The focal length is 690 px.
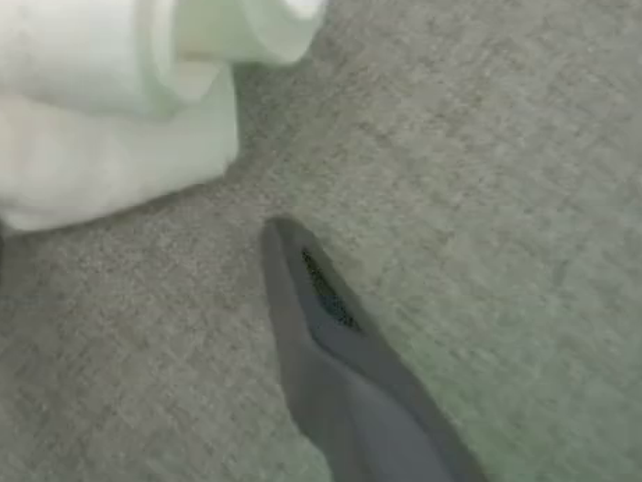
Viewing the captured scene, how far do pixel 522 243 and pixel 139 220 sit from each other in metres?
0.058

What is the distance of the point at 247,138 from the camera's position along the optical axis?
0.359 feet

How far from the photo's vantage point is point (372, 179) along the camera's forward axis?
0.113 m

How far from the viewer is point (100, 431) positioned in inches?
3.87

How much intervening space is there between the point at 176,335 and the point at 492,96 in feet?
0.208

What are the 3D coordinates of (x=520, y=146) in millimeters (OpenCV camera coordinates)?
(30, -15, 119)

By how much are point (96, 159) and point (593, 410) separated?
7.9 cm

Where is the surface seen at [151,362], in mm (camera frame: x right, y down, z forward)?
(-25, 18, 101)

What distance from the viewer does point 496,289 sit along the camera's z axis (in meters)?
0.114

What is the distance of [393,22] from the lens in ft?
0.390

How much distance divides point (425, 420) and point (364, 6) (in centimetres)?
6.8

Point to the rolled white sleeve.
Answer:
[22, 25]

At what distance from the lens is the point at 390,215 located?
112 millimetres

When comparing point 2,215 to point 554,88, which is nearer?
point 2,215

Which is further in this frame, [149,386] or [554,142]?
[554,142]

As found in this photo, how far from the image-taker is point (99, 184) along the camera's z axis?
9.5cm

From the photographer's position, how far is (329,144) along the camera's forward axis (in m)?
0.112

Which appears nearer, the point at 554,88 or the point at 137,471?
the point at 137,471
